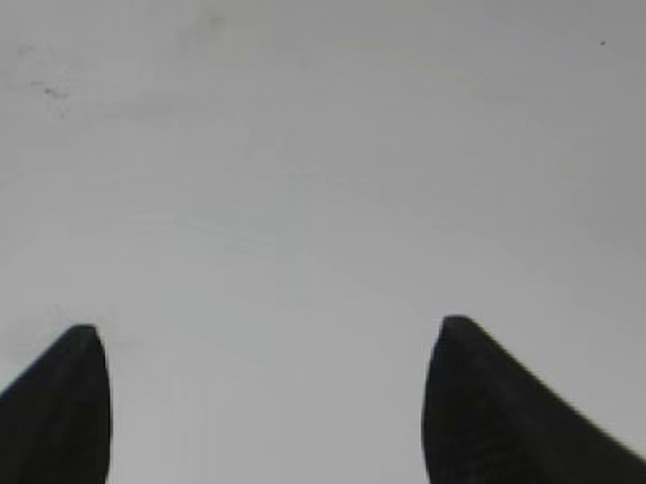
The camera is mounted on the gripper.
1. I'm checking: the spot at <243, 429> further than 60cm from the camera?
no
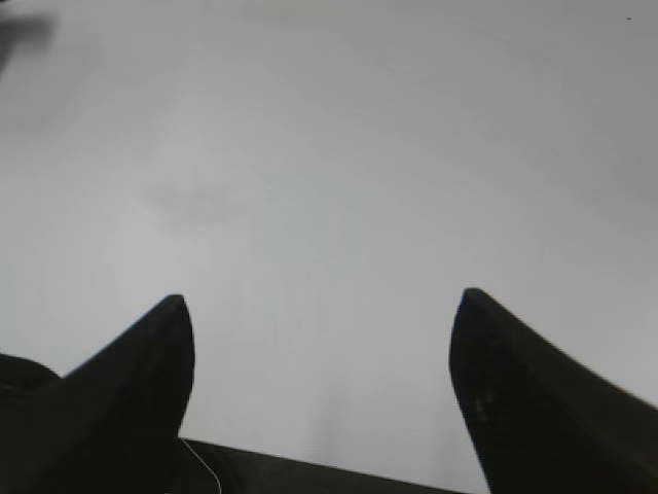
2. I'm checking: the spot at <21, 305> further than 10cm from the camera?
yes
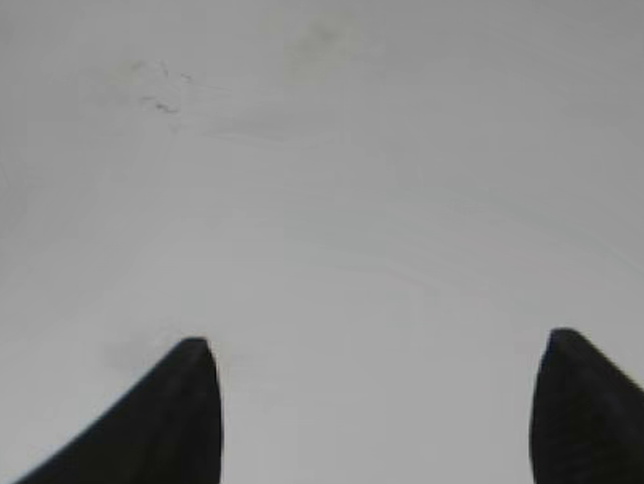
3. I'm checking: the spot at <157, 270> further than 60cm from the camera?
no
